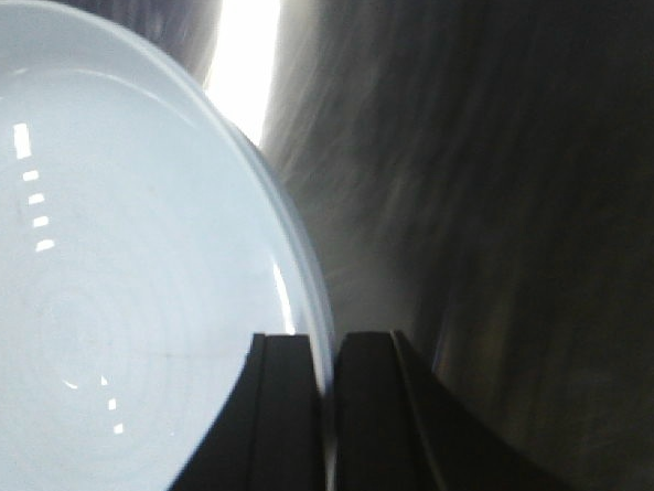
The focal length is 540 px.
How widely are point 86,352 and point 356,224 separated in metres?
0.121

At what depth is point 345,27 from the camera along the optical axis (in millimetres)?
257

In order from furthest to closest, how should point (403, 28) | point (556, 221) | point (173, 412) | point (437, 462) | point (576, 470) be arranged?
point (403, 28)
point (556, 221)
point (576, 470)
point (173, 412)
point (437, 462)

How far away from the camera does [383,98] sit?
0.824 ft

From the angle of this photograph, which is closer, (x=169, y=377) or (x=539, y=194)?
(x=169, y=377)

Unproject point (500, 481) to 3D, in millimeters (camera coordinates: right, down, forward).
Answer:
(21, 28, 68)

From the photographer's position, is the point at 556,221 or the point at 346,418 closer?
the point at 346,418

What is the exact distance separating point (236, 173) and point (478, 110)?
14.7 centimetres

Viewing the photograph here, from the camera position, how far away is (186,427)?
0.148 meters

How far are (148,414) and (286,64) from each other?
176 millimetres

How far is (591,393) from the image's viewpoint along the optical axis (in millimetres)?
207

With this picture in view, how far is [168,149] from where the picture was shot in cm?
13.9

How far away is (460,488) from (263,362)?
44 mm

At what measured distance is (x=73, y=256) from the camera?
0.154 m

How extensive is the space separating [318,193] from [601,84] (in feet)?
0.411

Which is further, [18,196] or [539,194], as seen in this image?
[539,194]

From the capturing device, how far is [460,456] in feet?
0.241

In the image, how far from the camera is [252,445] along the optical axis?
8.1 cm

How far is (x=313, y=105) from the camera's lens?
0.839ft

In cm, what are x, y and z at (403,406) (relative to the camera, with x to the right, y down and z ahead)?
(1.2, 2.6, 8.8)

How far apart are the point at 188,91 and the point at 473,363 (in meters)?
0.151

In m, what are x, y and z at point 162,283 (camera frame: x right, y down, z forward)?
(-0.044, 0.010, 0.148)

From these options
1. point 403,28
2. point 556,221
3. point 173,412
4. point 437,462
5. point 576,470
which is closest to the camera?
point 437,462
